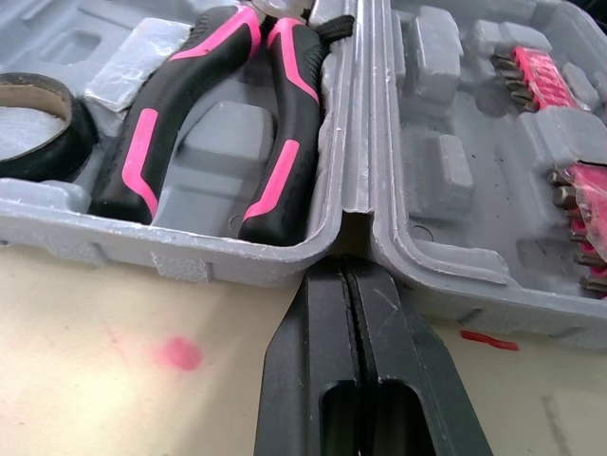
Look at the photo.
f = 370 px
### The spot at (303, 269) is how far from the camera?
0.082 m.

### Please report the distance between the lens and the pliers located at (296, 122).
0.107 m.

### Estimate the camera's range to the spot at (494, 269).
0.086 m.

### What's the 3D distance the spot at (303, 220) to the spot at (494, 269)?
0.046 m.

